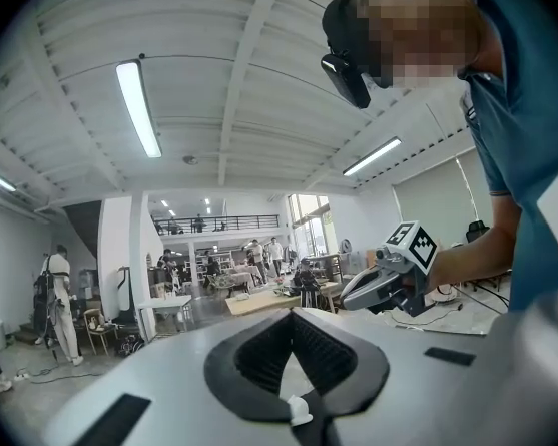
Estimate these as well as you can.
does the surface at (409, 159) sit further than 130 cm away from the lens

Yes

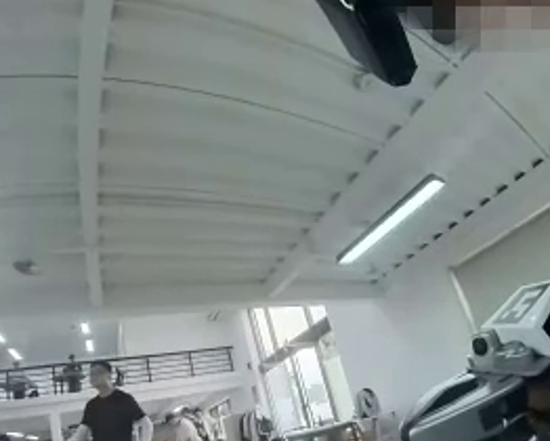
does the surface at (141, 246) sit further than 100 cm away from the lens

Yes

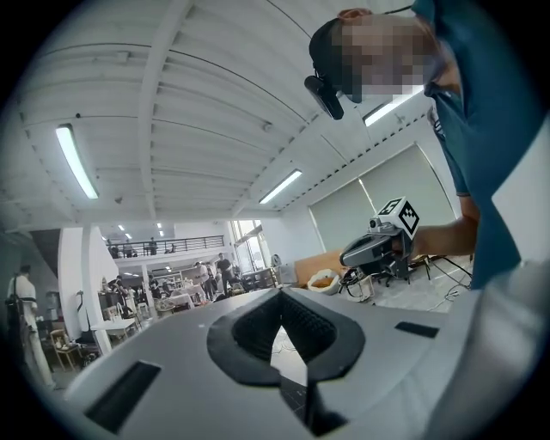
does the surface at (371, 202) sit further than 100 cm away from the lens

Yes

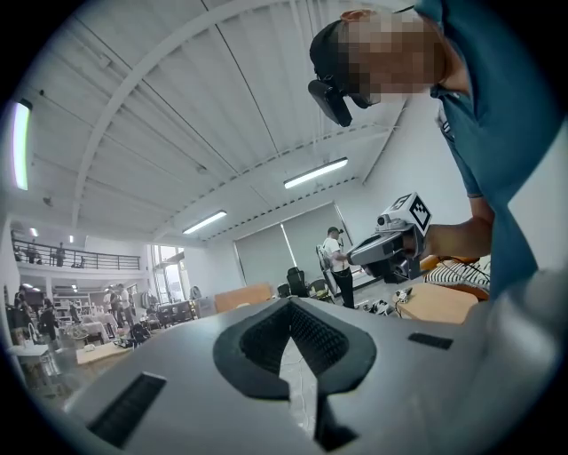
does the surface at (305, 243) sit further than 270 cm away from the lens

Yes

